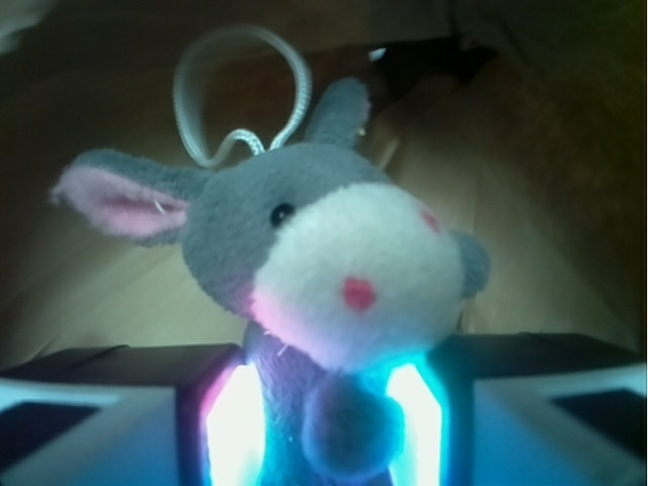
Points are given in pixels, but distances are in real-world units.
I'd like to know the distance between pixel 116,249 and pixel 543,178. Reply in plain English.
=> 159 millimeters
Distance of pixel 276,135 relative to pixel 141,57? Reply in plain English.
=> That's roughly 50 millimeters.
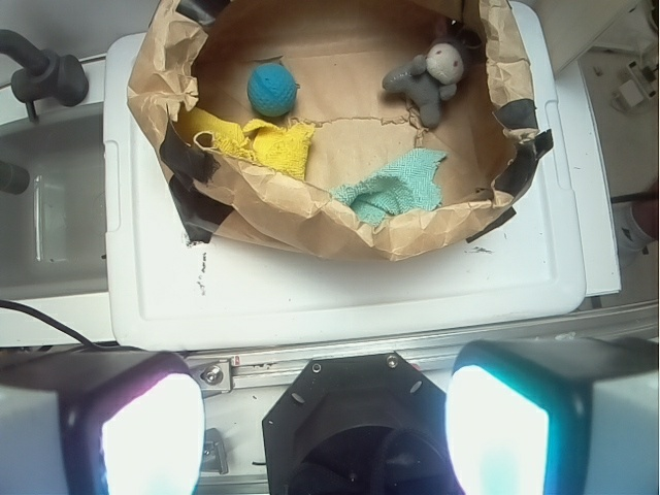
I'd like to know the distance between pixel 139,107 and pixel 454,132. Reply in plain English.
=> 249 millimeters
Distance of pixel 312,194 relative to pixel 567,85? Reply in plain English.
=> That's roughly 302 millimeters.
